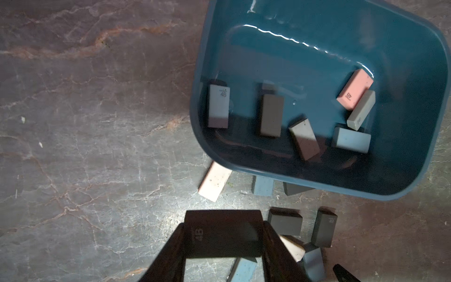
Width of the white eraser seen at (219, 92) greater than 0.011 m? yes
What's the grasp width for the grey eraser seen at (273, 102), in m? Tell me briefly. 0.024 m, roughly.
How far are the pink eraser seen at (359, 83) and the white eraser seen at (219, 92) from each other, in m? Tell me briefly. Around 0.180 m, point to point.
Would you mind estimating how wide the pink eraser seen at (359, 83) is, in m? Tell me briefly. 0.025 m or so.
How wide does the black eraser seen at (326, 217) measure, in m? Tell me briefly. Close to 0.027 m.
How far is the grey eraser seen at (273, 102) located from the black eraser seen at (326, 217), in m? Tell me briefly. It comes to 0.168 m.
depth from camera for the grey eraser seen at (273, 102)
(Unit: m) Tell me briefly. It's roughly 0.178 m from the lens.
